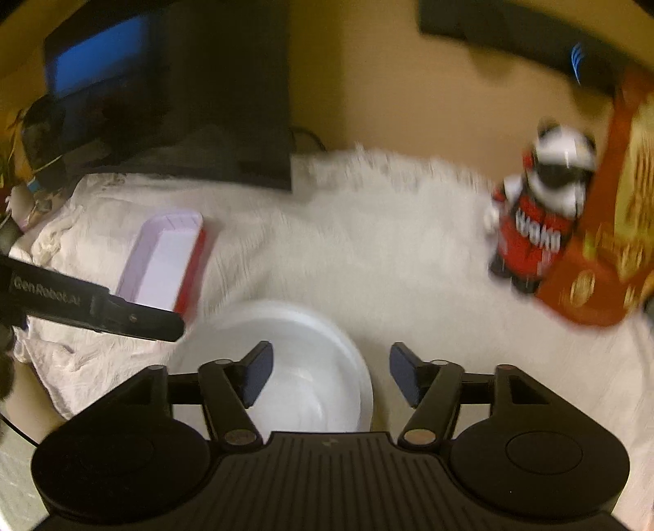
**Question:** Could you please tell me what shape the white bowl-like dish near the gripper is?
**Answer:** The white dish is round.

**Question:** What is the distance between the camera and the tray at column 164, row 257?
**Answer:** 40.1 centimeters

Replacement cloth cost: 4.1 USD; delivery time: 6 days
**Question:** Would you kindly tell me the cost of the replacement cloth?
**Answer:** 4.1 USD

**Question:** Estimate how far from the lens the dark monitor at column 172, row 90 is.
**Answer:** 35.6 centimeters

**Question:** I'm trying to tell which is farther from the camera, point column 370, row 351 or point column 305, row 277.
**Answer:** point column 305, row 277

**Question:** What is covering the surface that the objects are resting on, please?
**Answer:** A white cloth

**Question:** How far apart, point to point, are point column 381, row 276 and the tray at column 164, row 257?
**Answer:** 31.5 centimeters

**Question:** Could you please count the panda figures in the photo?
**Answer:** One

